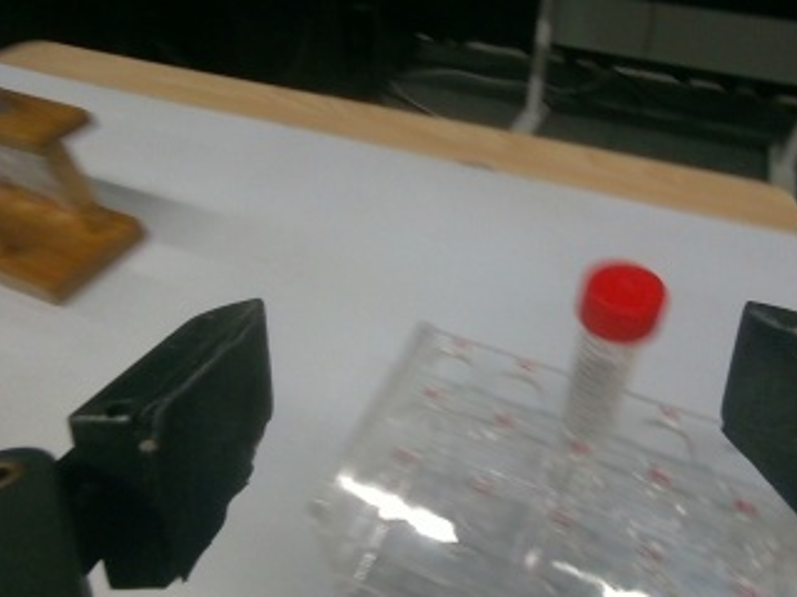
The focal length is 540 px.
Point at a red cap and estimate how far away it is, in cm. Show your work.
Position in the image: (623, 292)
Edge pixels: (609, 340), (635, 265)
Apparent span = sqrt((635 - 609)^2 + (340 - 265)^2) = 79 px
Real span: about 2.0 cm
Depth = focal length * real span / apparent span = 540 * 2.0 / 79 = 13.7 cm
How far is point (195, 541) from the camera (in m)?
0.070
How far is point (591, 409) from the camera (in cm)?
16.0
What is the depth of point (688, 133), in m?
1.700
